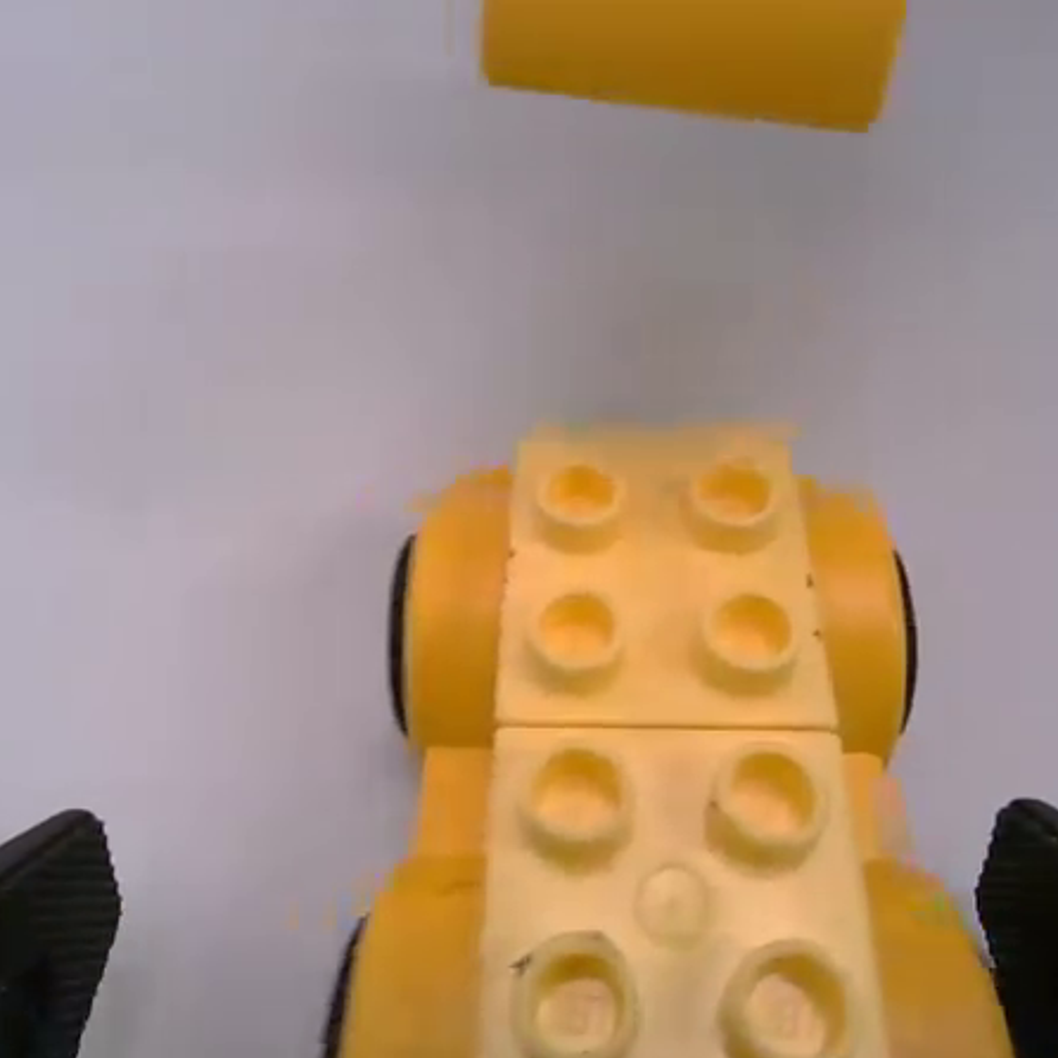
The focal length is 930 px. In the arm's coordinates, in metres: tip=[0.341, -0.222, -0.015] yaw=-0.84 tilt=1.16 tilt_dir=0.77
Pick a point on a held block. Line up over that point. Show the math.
Held block: at (674, 902)
Where the gripper would land: (551, 857)
Gap right in the image ≈ 0.011 m
Gap up in the image ≈ -0.010 m
Image right, in the arm's axes = (cos(yaw), sin(yaw)) = (cos(-0.84), sin(-0.84)) = (0.667, -0.745)
Image up, in the arm's axes = (-sin(yaw), cos(yaw)) = (0.745, 0.667)
Move = gap right × image right + gap up × image up = 0.011 × (0.667, -0.745) + (-0.010) × (0.745, 0.667) = (0.000, -0.015) m
New position = tip + move = (0.341, -0.222) + (0.000, -0.015) = (0.341, -0.237) m
Distance to move = √(0.000² + (-0.015)²) = 0.015 m
Lined up before the move (within 0.02 m)? 0.015 < 0.02, so yes
